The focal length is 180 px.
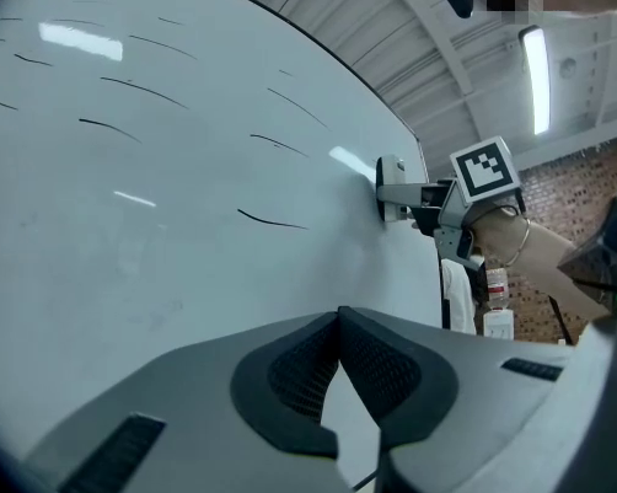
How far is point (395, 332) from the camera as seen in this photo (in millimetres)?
77

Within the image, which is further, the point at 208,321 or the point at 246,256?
the point at 246,256

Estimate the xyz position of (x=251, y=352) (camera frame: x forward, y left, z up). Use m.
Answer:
(0.070, 0.023, -0.042)

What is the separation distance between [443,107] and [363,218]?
1946 mm

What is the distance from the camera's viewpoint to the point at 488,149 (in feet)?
0.460

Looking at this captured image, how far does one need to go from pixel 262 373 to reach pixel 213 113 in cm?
22.6

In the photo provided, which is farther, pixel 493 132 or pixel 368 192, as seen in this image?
pixel 493 132

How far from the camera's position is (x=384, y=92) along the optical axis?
3.920 feet

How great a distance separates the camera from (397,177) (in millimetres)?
268

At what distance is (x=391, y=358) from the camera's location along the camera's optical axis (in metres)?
0.068

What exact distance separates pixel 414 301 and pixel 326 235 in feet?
0.803

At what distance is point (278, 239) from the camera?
189 millimetres

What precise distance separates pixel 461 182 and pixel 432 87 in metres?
1.767

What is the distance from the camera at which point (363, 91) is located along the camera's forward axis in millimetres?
378

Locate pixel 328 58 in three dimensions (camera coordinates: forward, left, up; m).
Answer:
(0.321, -0.035, 0.461)

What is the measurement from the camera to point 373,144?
0.341 metres

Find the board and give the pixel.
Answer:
[124,204]

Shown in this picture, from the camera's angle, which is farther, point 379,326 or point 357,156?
point 357,156
